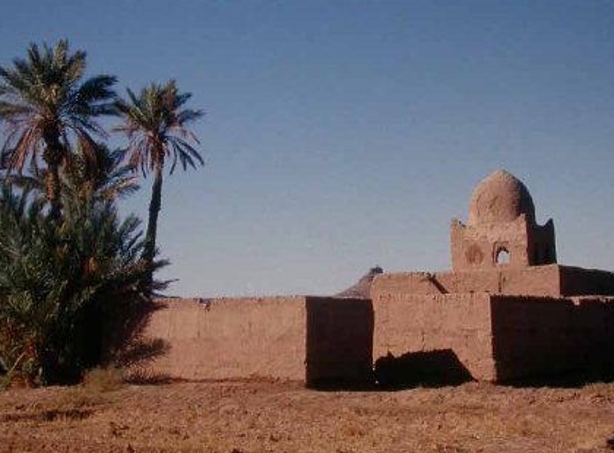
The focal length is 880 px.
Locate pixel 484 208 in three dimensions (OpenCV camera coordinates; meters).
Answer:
(5.76, -0.59, 28.41)

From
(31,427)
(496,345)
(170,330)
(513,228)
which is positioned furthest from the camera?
(513,228)

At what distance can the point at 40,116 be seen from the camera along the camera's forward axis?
27.0 metres

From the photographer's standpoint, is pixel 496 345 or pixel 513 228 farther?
pixel 513 228

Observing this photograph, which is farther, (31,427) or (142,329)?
(142,329)

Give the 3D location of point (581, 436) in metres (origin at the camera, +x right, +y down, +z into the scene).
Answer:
(3.80, 2.91, 12.02)

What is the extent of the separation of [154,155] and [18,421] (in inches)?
657

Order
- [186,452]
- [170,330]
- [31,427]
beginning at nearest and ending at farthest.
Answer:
[186,452], [31,427], [170,330]

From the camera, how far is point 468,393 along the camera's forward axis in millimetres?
16344

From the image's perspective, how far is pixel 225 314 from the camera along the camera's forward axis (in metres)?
19.2

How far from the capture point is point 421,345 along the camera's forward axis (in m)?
18.8

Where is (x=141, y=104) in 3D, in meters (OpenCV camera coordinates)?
(-5.82, -4.27, 31.00)

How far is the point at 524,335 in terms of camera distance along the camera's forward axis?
1829 cm

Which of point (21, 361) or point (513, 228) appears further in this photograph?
point (513, 228)

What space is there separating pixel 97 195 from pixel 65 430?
13284 millimetres

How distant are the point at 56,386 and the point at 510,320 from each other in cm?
1057

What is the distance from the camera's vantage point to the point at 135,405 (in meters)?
17.3

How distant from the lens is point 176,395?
58.7 feet

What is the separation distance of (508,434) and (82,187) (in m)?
18.6

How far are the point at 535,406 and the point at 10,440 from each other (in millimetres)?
8599

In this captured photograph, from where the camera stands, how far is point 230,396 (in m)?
17.2

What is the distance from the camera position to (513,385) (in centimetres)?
1774

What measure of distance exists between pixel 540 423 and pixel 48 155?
62.3 feet
